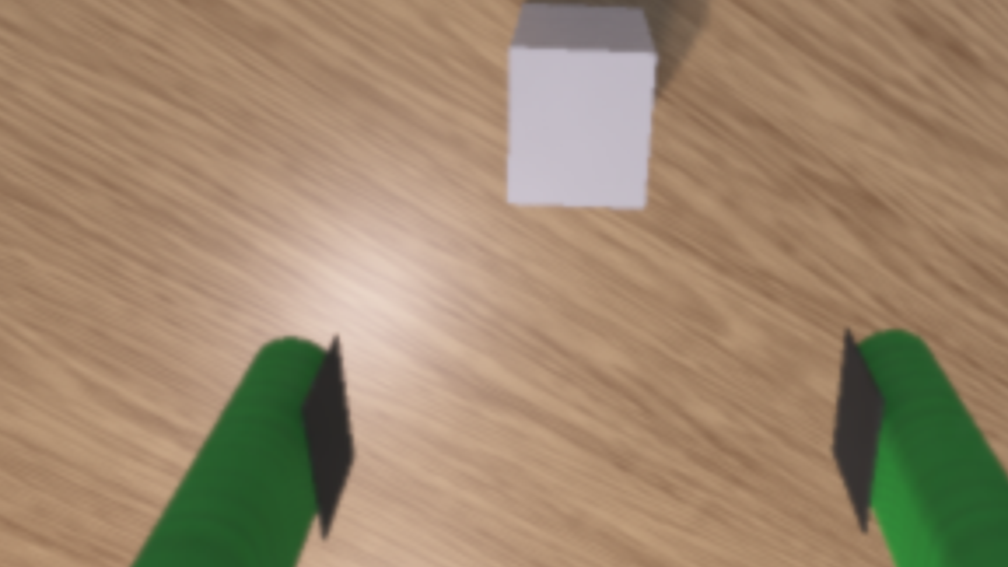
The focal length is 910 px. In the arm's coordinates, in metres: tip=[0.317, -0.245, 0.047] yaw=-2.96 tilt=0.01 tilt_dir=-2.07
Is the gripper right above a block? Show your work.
Block: pixel (579, 106)
Going straight down, the gripper lands at: (588, 188)
Offset right in the picture ≈ -0.001 m
Offset up in the picture ≈ 0.020 m
Picture right, in the arm's axes = (cos(yaw), sin(yaw)) = (cos(-2.96), sin(-2.96)) = (-0.984, -0.181)
Picture up, in the arm's axes = (-sin(yaw), cos(yaw)) = (0.181, -0.984)
Move = offset right × picture right + offset up × picture up = -0.001 × (-0.984, -0.181) + 0.020 × (0.181, -0.984) = (0.005, -0.019) m
Target = tip + move = (0.317, -0.245) + (0.005, -0.019) = (0.322, -0.264) m
Length of the move = √(0.005² + (-0.019)²) = 0.01965 m
Lined up (within 0.02 m)? 0.01965 < 0.02, so yes
